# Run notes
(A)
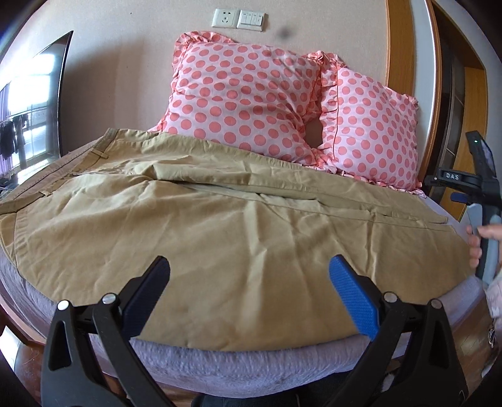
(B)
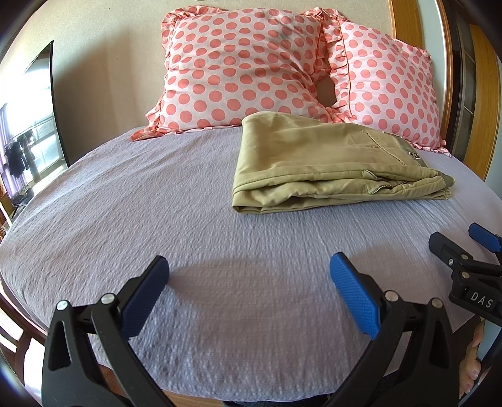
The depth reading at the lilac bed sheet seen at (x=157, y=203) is 17 cm.
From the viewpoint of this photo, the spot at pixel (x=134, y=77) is 46 cm away.
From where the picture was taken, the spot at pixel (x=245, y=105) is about 37 cm away.
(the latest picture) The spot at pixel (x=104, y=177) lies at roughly 22 cm from the camera.
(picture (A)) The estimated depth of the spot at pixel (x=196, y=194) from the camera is 25 cm.
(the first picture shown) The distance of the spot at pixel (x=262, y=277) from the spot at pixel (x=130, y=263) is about 11 cm.
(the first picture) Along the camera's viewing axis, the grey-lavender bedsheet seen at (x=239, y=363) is 9 cm out.
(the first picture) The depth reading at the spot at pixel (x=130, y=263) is 13 cm.
